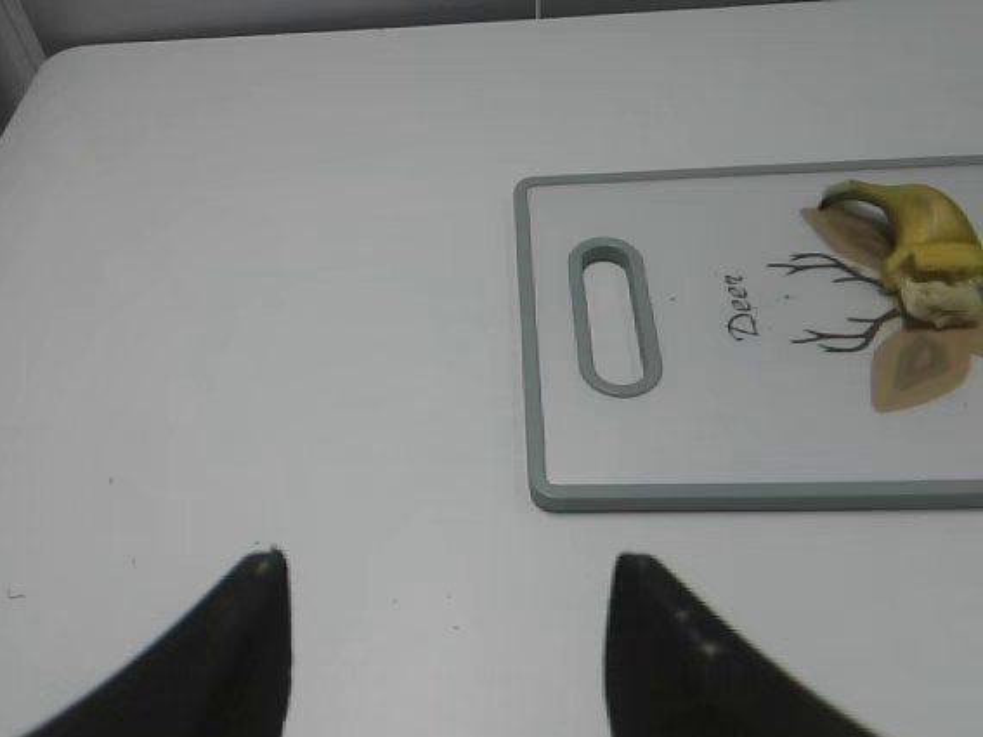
Is the grey handle at pixel <604, 250> too wide for gripper fingers that max out at 9.8cm? True or false? false
Is the grey handle at pixel <604, 250> found to the left or right of the banana at pixel <935, 264> in this wrist-cam image? left
